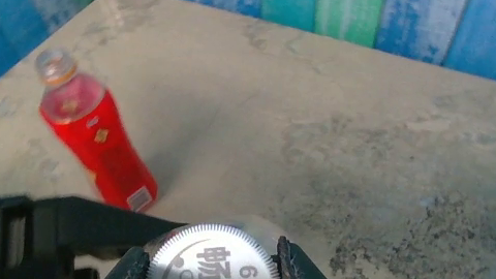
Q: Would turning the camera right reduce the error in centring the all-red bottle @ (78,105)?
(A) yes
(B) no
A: (B)
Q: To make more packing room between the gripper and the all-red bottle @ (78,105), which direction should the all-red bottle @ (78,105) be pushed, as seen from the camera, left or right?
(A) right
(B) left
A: (B)
